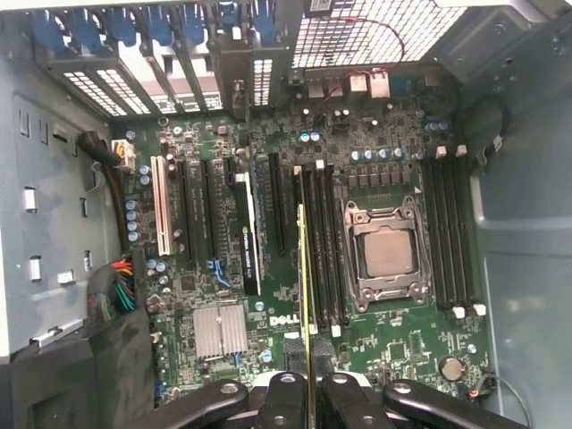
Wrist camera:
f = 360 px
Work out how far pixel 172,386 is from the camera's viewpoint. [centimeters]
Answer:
31.2
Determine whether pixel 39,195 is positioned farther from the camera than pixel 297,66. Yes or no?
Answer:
no
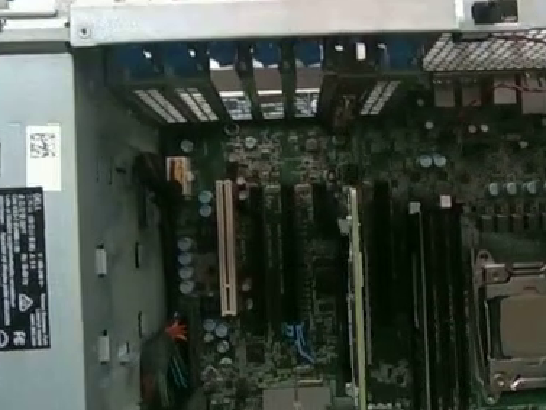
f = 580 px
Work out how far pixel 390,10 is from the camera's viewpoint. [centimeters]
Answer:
23.2
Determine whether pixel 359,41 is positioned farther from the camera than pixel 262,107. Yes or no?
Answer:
no
